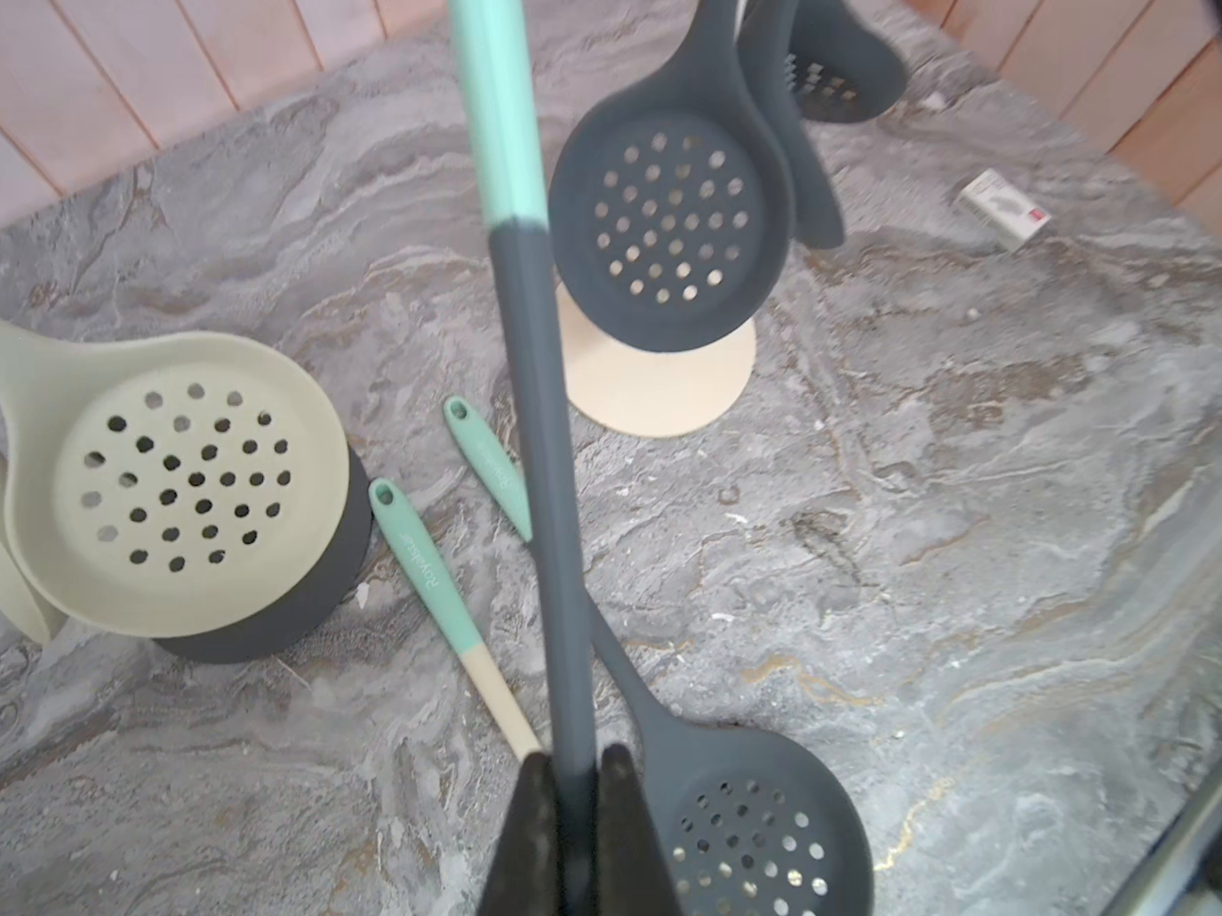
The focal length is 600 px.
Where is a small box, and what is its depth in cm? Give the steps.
Location: (1004, 209)
Edge pixels: (974, 177), (1033, 236)
Apparent size = sqrt((1033 - 974)^2 + (236 - 177)^2) = 83 px
Actual size: about 5.6 cm
Depth = focal length * actual size / apparent size = 600 * 5.6 / 83 = 40.5 cm
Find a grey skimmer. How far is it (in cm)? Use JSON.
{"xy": [531, 375], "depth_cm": 6.6}
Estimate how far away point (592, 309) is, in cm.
27.8
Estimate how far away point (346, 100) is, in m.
0.48
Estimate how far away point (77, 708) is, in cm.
30.9
